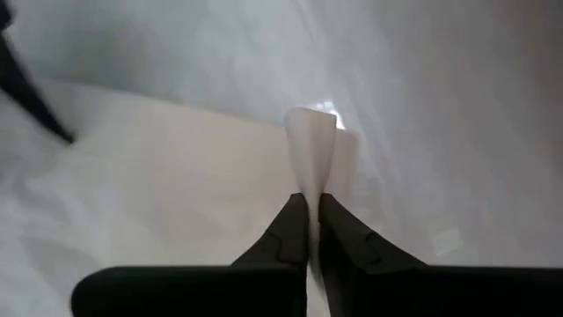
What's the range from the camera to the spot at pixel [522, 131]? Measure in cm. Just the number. 19.0
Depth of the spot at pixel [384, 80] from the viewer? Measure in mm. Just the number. 193
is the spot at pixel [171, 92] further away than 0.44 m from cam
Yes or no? no
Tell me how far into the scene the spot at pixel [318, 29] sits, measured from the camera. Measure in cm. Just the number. 19.5
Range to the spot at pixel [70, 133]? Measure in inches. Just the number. 7.8
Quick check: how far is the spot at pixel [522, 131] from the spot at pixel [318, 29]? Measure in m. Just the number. 0.154
